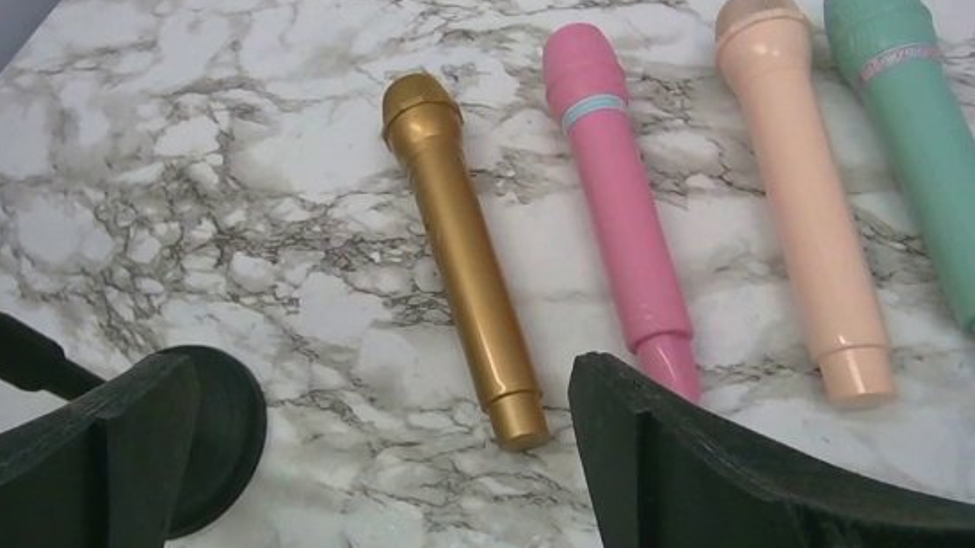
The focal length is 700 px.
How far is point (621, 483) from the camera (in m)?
0.12
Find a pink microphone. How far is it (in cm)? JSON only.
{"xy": [586, 80], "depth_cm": 38.6}
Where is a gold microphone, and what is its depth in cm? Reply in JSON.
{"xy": [419, 112], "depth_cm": 40.6}
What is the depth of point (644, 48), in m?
0.44
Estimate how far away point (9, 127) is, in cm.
60.0
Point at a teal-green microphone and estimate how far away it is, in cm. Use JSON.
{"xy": [878, 24], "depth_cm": 35.1}
